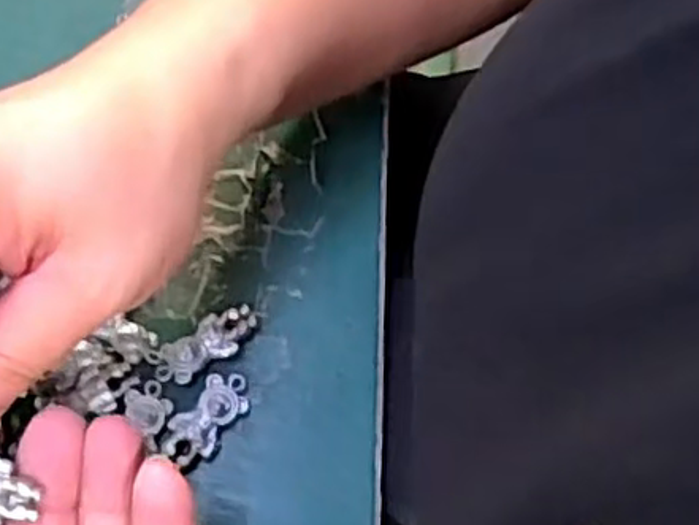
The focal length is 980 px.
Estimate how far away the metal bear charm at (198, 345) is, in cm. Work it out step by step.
Endpoints: (154, 377), (256, 314)
Real size ≈ 3.6 cm
Apparent size = √((256 − 154)² + (377 − 314)²) = 120 px
Distance = focal length × real size ÷ apparent size = 980 × 3.6 ÷ 120 = 29.4 cm
